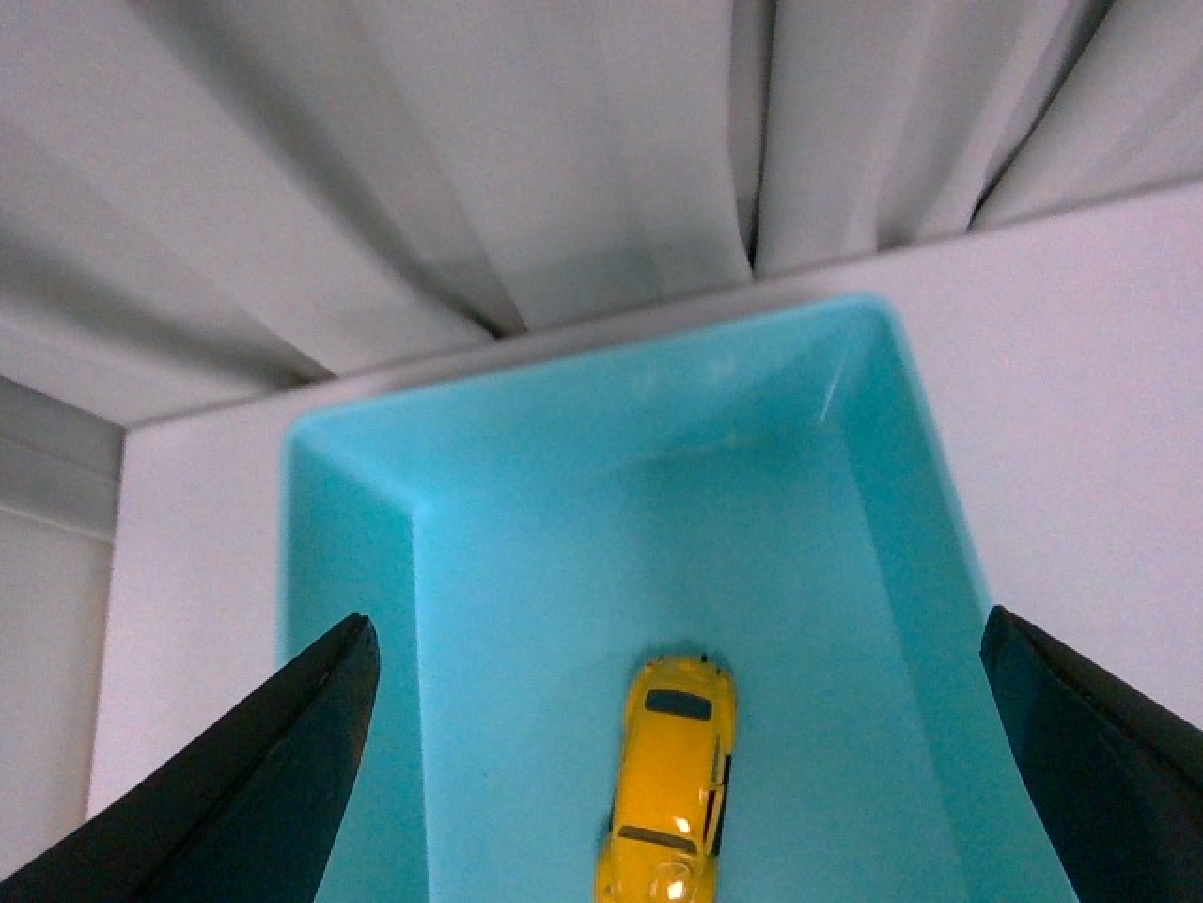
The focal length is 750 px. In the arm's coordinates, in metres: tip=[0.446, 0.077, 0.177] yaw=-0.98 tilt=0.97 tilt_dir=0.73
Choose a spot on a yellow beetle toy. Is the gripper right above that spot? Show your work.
Yellow beetle toy: at (675, 776)
Going straight down, the gripper lands at: (723, 743)
Offset right in the picture ≈ -0.019 m
Offset up in the picture ≈ -0.012 m
Picture right, in the arm's axes = (cos(yaw), sin(yaw)) = (cos(-0.98), sin(-0.98)) = (0.557, -0.830)
Picture up, in the arm's axes = (-sin(yaw), cos(yaw)) = (0.830, 0.557)
Move = offset right × picture right + offset up × picture up = -0.019 × (0.557, -0.830) + (-0.012) × (0.830, 0.557) = (-0.021, 0.009) m
New position = tip + move = (0.446, 0.077) + (-0.021, 0.009) = (0.425, 0.086) m
Length of the move = √((-0.021)² + 0.009²) = 0.023 m
Lined up (within 0.02 m)? 0.023 ≥ 0.02, so no
